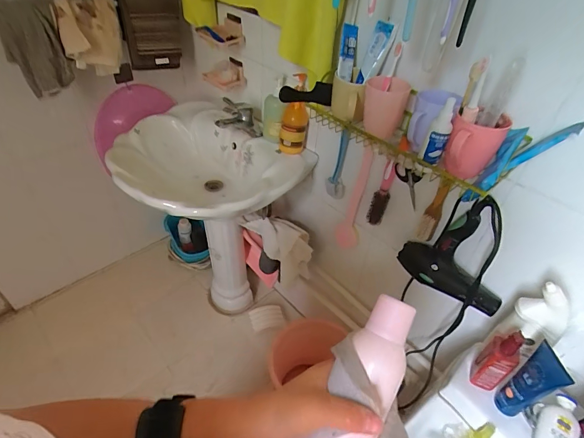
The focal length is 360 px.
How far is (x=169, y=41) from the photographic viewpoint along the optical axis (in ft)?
3.423

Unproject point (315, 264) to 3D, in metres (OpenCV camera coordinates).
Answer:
(0.084, 0.165, 1.282)

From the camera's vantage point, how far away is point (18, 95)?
978 mm

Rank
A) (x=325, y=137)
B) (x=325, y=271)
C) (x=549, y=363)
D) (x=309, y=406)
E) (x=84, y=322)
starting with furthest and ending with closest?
1. (x=84, y=322)
2. (x=325, y=271)
3. (x=325, y=137)
4. (x=549, y=363)
5. (x=309, y=406)

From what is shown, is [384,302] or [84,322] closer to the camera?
[384,302]

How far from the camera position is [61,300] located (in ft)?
5.011

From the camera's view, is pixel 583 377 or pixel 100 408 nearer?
pixel 100 408

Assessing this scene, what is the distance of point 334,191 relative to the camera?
1012 millimetres

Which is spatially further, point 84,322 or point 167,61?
point 84,322

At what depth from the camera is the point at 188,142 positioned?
1.139 meters

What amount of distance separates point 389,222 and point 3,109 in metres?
1.152

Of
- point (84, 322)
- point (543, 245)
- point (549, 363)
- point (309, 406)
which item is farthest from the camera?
point (84, 322)

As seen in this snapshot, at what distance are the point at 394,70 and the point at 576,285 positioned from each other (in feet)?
1.825

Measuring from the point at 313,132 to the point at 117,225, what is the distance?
1078mm

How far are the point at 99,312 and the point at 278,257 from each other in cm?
95.4

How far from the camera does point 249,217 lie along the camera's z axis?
1.140m

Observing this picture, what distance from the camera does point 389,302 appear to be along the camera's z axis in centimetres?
30.0

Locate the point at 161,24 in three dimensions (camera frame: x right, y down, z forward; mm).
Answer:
(-376, -561, 1024)

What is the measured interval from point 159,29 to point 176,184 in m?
0.459

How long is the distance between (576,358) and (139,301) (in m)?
1.541

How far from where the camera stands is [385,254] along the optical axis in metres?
1.028

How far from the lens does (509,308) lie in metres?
0.754

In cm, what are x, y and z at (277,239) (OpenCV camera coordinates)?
(-4.4, 6.3, 107.9)
